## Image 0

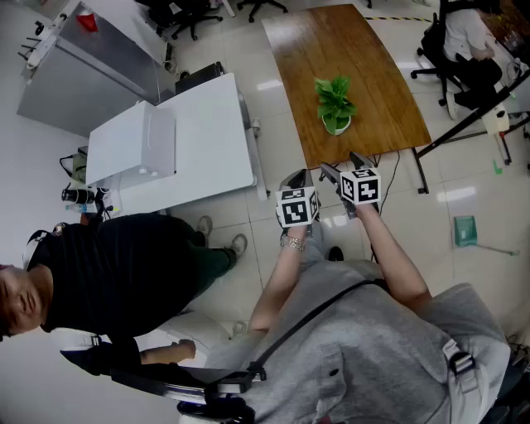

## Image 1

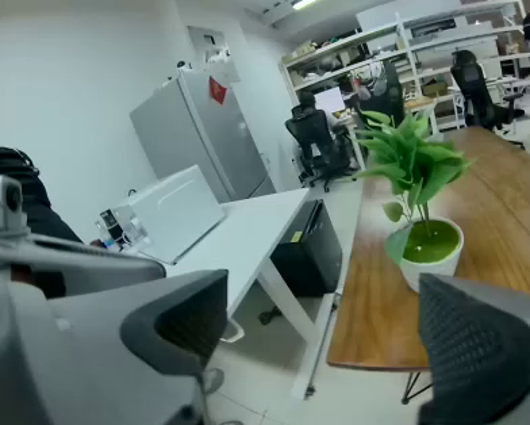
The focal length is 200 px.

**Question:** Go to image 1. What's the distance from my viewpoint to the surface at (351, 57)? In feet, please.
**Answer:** 7.7

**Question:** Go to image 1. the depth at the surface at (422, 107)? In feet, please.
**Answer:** 4.5

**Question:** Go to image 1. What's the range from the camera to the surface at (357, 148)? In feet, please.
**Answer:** 6.5

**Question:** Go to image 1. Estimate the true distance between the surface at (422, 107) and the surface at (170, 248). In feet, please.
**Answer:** 7.2

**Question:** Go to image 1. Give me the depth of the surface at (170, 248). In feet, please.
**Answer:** 2.3

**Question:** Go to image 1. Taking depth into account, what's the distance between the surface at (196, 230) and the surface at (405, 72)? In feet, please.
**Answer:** 10.0

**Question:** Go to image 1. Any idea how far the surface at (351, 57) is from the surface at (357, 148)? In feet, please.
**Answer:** 5.6

